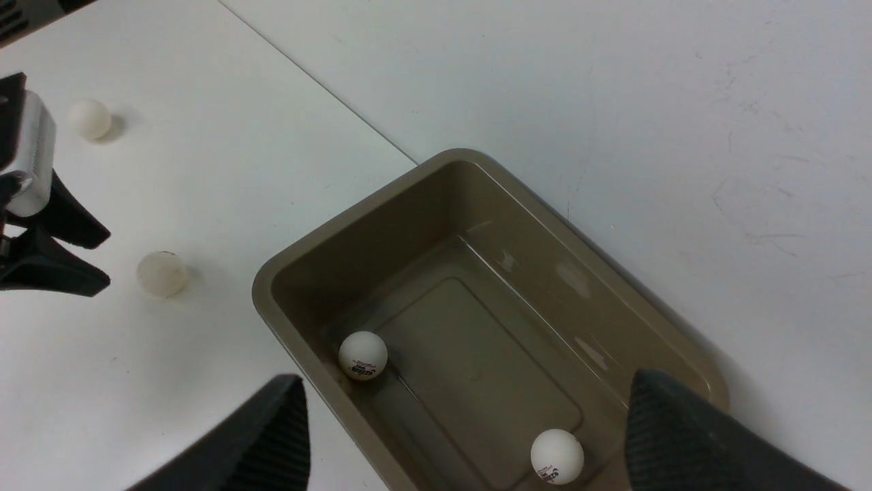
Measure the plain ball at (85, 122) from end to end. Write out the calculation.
Physical span ≈ 3.9 cm
Edges: (76, 132), (103, 105)
Span in the image = √((103 − 76)² + (132 − 105)²) = 38 px
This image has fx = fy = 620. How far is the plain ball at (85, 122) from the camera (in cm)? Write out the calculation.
Depth = focal length × physical span ÷ span in the image = 620 × 3.9 ÷ 38 = 63.6 cm
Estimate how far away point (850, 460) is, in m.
0.451
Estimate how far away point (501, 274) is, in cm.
57.8
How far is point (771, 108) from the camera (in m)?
0.318
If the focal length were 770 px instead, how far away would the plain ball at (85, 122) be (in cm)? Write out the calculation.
Depth = focal length × physical span ÷ span in the image = 770 × 3.9 ÷ 38 = 79.0 cm
